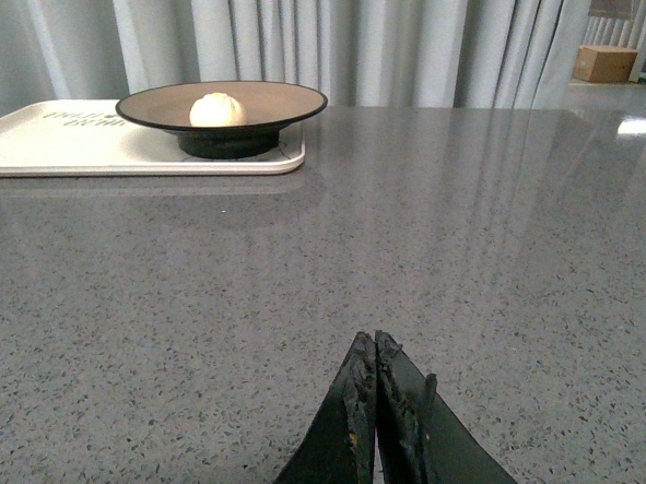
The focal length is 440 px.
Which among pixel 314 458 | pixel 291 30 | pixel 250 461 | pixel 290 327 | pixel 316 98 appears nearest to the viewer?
pixel 314 458

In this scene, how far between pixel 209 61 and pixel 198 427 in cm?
59.9

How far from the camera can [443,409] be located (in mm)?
73

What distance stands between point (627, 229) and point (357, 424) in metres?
0.36

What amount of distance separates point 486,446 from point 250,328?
0.13 metres

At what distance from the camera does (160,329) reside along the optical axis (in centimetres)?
23.4

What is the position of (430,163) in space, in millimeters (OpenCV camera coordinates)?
(115, -85, 467)

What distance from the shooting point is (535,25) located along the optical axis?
0.62 m

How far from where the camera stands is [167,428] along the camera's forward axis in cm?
18.0

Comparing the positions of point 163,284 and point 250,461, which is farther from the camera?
point 163,284

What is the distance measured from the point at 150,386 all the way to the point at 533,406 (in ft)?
0.57

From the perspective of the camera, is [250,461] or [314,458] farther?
[250,461]

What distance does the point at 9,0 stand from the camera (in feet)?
2.08

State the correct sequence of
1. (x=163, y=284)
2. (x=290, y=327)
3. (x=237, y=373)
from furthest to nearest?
(x=163, y=284) → (x=290, y=327) → (x=237, y=373)

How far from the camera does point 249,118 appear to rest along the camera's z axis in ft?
1.71

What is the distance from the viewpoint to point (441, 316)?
245mm

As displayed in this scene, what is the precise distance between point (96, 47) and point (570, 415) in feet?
2.47

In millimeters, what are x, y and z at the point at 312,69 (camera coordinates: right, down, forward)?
(-16, -261, 660)

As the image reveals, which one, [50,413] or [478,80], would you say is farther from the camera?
[478,80]

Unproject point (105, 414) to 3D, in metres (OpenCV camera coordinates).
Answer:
(-0.094, 0.075, 0.186)

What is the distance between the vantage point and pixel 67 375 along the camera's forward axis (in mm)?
205

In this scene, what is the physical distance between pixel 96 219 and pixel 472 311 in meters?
0.29

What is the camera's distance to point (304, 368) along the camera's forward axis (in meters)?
0.21
